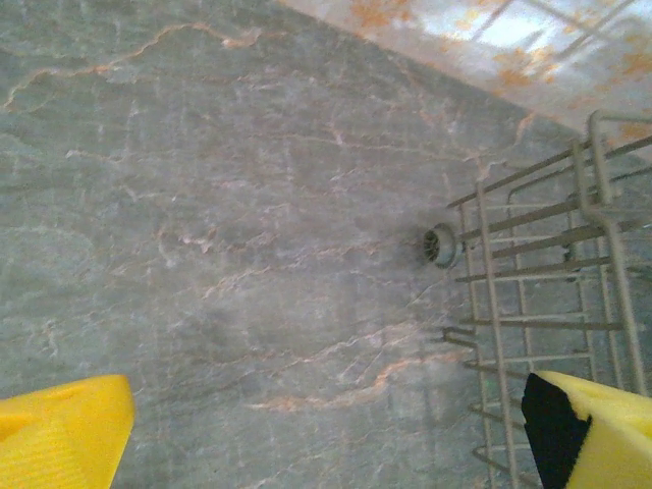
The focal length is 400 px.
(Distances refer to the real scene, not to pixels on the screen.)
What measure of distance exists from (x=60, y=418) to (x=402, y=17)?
0.355 meters

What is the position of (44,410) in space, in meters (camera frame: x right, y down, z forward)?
(-0.051, 0.031, 0.074)

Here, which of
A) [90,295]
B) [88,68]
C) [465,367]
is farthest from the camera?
[465,367]

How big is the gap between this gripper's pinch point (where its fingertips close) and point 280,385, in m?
0.200

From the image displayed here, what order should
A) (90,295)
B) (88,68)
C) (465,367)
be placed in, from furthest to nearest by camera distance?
(465,367) → (88,68) → (90,295)

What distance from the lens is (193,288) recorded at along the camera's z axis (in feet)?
0.907

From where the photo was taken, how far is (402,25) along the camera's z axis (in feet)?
1.097

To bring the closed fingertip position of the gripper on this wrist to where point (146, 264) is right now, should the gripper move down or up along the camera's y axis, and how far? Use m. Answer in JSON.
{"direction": "up", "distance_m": 0.022}

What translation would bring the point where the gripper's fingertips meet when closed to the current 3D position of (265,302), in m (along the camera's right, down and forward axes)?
(-0.041, 0.006, 0.195)

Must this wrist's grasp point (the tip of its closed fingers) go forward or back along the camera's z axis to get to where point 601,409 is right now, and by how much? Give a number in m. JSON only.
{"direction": "back", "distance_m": 0.022}

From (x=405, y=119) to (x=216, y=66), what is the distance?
6.42 inches

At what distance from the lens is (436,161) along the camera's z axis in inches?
13.76

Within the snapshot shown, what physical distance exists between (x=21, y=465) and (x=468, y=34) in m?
0.378

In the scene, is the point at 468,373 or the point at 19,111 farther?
the point at 468,373

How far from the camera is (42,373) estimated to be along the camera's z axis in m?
0.244

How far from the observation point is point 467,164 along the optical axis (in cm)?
35.8

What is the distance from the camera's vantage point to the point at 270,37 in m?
0.328

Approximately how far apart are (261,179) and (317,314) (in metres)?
0.109

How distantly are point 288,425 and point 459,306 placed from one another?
0.541 ft

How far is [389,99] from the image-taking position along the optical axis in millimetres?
348

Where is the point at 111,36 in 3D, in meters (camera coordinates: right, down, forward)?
(-0.155, -0.154, 0.293)

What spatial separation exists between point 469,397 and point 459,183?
17.9cm

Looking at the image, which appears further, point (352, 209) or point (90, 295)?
point (352, 209)

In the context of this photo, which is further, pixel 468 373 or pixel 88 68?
pixel 468 373

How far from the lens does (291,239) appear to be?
0.302m

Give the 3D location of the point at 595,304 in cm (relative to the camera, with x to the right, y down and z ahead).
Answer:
(25.5, 5.5, 36.9)

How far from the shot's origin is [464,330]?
304 mm
